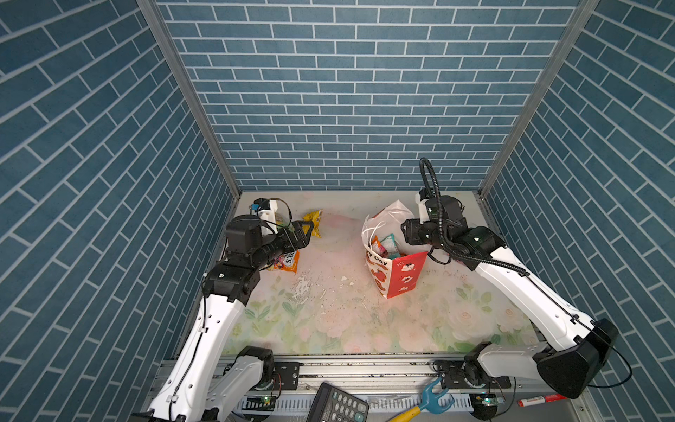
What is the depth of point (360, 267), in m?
0.989
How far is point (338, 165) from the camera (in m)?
1.168
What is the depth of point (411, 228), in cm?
66.9
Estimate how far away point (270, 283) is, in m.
0.944
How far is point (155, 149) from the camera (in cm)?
75.7
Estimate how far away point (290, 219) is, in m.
0.593
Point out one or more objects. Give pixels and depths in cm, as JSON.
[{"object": "teal pink snack packet", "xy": [388, 247], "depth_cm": 96.8}]
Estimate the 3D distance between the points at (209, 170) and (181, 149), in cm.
19.7
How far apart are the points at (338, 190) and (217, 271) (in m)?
0.849
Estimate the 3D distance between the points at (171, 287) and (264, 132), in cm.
64.6
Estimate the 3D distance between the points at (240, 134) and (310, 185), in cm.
37.9
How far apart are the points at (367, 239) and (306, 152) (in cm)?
52.3
